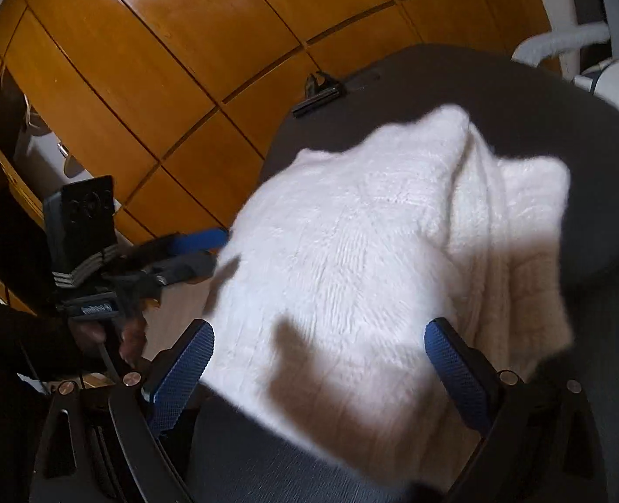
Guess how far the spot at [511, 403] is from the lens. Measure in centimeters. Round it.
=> approximately 5 cm
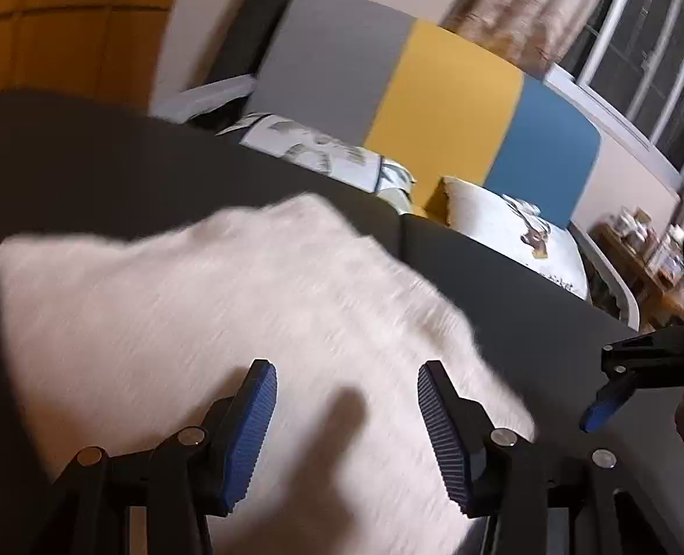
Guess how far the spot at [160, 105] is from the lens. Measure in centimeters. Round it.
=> approximately 56 cm
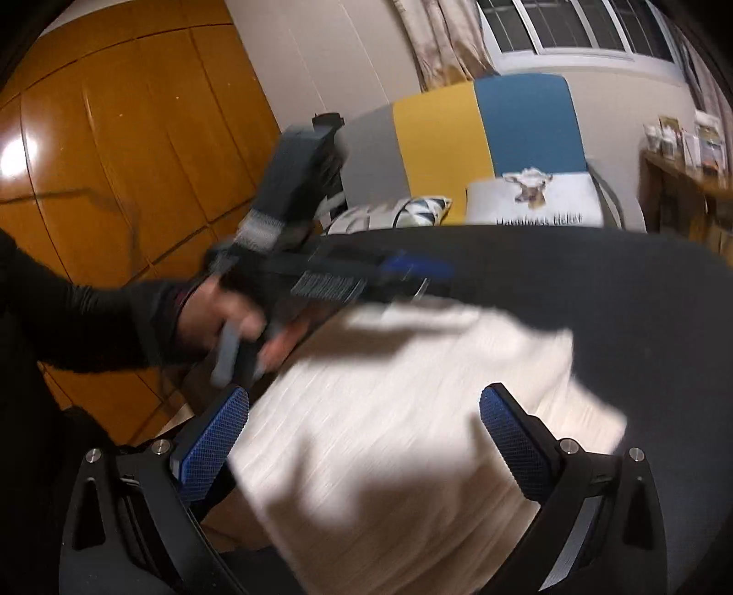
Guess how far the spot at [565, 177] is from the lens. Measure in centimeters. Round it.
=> approximately 68 cm
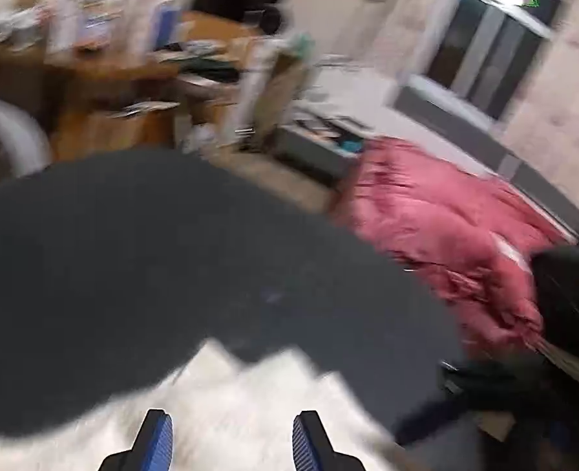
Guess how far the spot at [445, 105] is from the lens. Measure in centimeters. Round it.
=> approximately 258 cm
